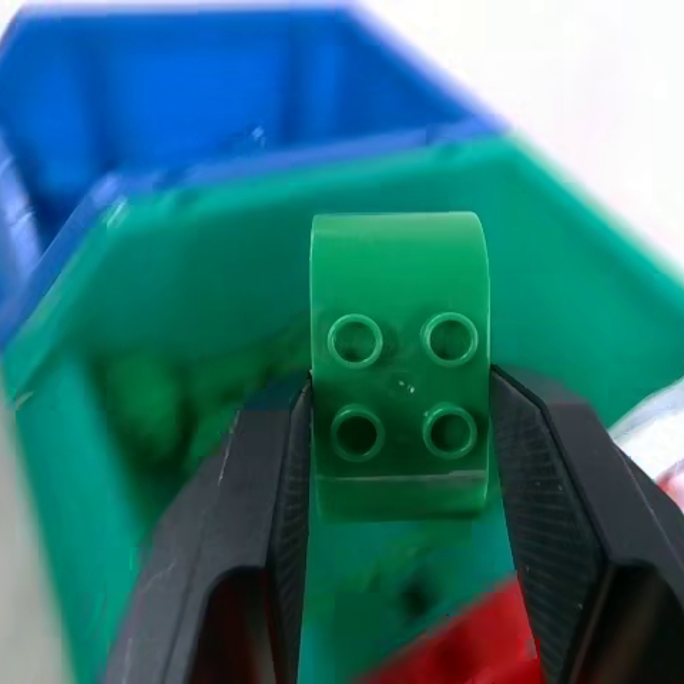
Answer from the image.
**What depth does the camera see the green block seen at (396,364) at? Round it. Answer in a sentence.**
The depth of the green block seen at (396,364) is 9 cm.

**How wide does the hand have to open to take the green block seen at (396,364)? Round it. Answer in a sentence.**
Edge to edge, the green block seen at (396,364) spans 3 cm.

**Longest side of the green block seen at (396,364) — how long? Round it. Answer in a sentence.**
The real-world length of the green block seen at (396,364) comes to approximately 5 cm.

